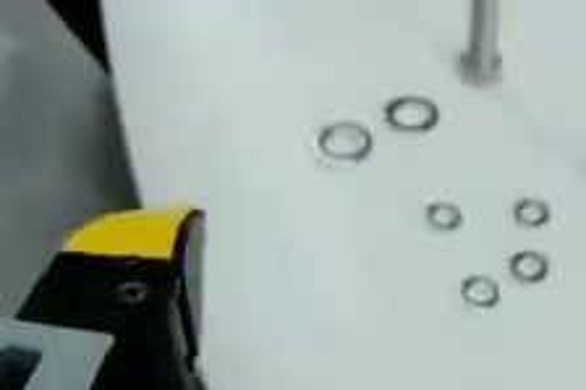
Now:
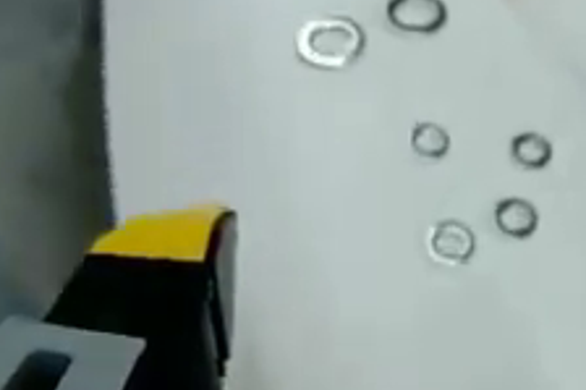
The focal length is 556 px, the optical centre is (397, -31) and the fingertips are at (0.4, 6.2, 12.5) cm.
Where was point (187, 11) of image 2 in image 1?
[202, 127]
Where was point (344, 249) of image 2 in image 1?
[382, 311]
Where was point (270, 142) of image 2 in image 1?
[301, 232]
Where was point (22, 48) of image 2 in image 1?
[41, 177]
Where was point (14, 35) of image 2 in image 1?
[33, 163]
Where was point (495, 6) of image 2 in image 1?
[480, 100]
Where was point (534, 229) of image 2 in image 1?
[545, 273]
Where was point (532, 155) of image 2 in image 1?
[533, 216]
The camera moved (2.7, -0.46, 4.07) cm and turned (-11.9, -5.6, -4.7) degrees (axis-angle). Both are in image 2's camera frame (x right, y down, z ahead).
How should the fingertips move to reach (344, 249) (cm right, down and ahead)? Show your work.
Match in image 1: (382, 311)
Lens distortion: too large to triangulate
Estimated depth: about 19.1 cm
Right of the camera: about -2.0 cm
Down from the camera: about 10.6 cm
From the fingertips = (right, down, depth) - fingertips = (-2.0, 10.6, 19.1) - (0.4, 6.2, 12.5) = (-2.4, 4.4, 6.6) cm
Would the fingertips close on that exact spot? no
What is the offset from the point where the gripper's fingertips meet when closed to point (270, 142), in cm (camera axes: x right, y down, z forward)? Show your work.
Match in image 1: (301, 232)
Lens distortion: large, but it has little effect on this depth
With the camera's turn undone = (301, 232) rotated by (11.9, 5.6, 4.7) degrees = (346, 94)
Shift in x = 346 - 270 = 76 px
Pixels from centre = 346 - 397 = -51 px
Depth = (focal length * move right - pixels from centre * move ahead) / shift = (556 * 2.7 - (-51) * 4.07) / 76 = (1501.2 - (-207.57)) / 76 = 1708.77 / 76 = 22.5 cm
Right of the camera: about -5.4 cm
Down from the camera: about 7.4 cm
From the fingertips = (right, down, depth) - fingertips = (-5.4, 7.4, 22.5) - (0.4, 6.2, 12.5) = (-5.8, 1.2, 10.0) cm
Would the fingertips close on that exact spot? no
